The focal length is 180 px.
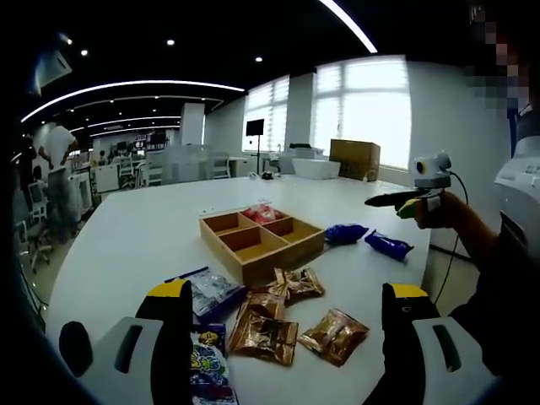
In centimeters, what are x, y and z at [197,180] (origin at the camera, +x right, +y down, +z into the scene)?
(-68.4, -17.7, 126.7)

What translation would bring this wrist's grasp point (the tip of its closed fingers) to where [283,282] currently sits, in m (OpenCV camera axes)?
(0.001, 0.070, 0.125)

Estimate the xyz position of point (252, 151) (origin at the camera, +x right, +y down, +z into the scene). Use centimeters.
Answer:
(-79.9, -130.1, 433.0)

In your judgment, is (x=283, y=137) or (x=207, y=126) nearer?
(x=283, y=137)

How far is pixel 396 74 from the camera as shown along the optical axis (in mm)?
1704

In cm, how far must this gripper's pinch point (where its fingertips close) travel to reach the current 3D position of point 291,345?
11.8

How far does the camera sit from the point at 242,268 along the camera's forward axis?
0.241 meters

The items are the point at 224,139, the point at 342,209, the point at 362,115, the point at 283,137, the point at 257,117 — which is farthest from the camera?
the point at 224,139

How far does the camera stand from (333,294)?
246 mm

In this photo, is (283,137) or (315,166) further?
(283,137)

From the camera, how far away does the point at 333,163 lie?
152.2cm

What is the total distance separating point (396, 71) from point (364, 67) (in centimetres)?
57.2

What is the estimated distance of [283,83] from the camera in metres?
3.309

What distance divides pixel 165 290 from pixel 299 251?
0.269 meters

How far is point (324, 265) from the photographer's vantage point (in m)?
0.325

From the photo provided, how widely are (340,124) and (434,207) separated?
2.800 metres

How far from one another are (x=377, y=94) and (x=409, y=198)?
261.3 cm

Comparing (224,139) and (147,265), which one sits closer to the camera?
(147,265)

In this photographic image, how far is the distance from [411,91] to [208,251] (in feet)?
9.312

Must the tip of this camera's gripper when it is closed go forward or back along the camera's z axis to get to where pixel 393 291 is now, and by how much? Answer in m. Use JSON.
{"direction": "back", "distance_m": 0.047}

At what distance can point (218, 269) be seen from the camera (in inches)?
11.30

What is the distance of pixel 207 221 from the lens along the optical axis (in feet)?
1.290

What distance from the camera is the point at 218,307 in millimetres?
182

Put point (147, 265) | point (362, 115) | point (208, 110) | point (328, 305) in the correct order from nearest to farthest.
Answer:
point (328, 305) → point (147, 265) → point (362, 115) → point (208, 110)

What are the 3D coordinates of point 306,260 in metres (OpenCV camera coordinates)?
(0.045, 0.115, 0.340)

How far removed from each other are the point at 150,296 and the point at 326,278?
27.6 cm

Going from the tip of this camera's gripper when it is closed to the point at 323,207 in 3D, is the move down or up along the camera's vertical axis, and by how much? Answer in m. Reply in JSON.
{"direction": "up", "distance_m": 0.033}
